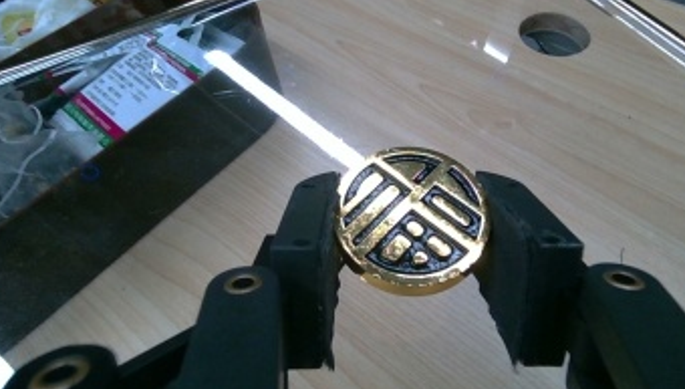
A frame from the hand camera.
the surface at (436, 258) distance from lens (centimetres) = 9
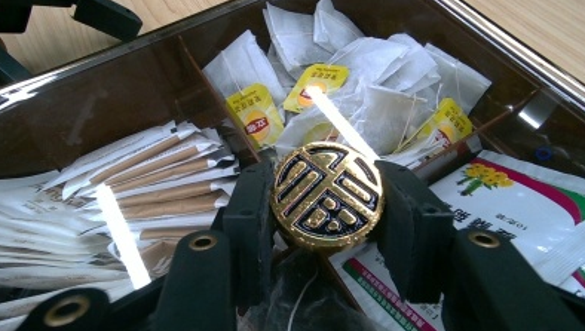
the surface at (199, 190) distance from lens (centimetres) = 14
